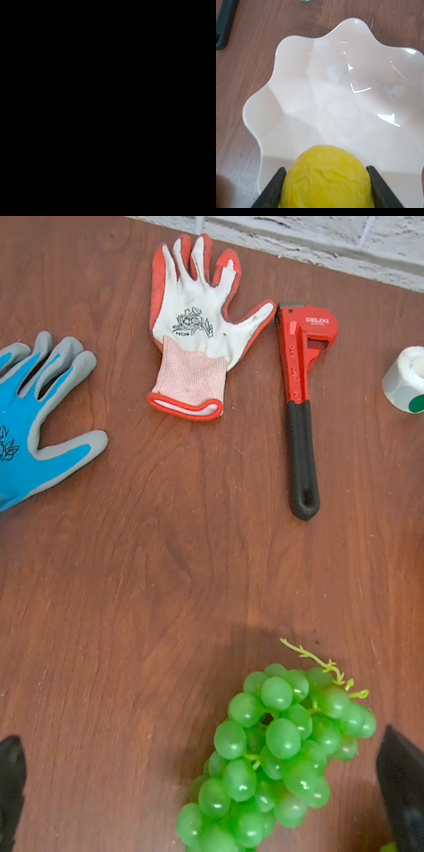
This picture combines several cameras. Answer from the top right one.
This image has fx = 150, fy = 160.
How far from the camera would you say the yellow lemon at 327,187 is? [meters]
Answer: About 0.075 meters.
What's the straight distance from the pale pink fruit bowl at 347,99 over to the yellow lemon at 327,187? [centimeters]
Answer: About 17.9 centimeters.
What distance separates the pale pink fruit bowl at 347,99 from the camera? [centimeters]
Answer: About 24.4 centimeters.
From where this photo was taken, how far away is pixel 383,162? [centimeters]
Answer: About 21.8 centimeters.
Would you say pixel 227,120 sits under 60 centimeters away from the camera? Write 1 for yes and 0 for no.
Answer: 1
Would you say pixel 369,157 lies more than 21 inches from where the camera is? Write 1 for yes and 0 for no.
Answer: 0
